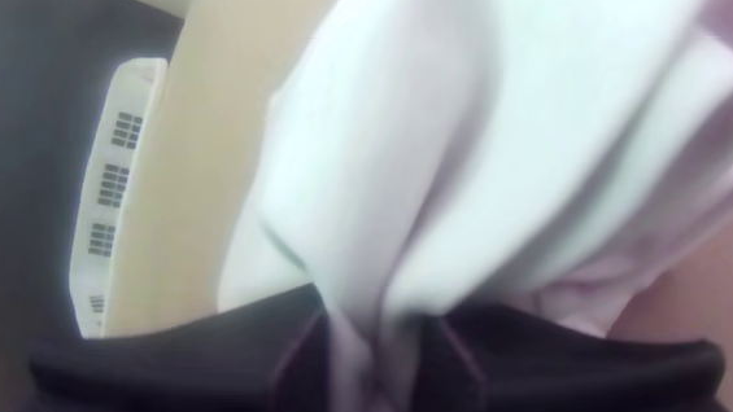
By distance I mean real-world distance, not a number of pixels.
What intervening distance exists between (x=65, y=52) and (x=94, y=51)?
10.4 centimetres

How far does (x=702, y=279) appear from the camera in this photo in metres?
0.147

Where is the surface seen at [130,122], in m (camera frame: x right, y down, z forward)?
(-0.553, -0.185, 0.924)

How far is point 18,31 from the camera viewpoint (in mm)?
1021

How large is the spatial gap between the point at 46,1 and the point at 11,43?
184 mm

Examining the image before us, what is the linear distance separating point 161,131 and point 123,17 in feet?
3.382

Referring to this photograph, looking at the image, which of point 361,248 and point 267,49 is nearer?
point 361,248

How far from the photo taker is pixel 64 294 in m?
1.144

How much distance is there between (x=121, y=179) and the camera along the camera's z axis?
0.947 meters

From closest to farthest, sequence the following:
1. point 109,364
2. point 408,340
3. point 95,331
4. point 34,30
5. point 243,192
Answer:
point 109,364 → point 408,340 → point 243,192 → point 95,331 → point 34,30

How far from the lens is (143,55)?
134.2cm

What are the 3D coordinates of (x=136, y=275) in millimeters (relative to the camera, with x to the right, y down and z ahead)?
(-319, 102, 559)

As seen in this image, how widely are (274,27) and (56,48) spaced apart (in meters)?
1.209

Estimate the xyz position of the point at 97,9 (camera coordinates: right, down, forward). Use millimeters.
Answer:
(-922, -643, 1204)

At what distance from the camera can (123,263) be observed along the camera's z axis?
0.607 metres

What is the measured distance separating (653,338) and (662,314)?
1.2 cm

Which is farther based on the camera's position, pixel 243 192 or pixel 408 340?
pixel 243 192

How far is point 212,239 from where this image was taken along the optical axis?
0.418 metres

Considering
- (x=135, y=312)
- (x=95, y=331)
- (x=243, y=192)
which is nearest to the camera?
(x=243, y=192)

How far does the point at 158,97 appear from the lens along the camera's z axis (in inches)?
24.12

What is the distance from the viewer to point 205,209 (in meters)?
0.439

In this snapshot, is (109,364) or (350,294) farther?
(350,294)

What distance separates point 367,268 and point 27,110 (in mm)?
1474
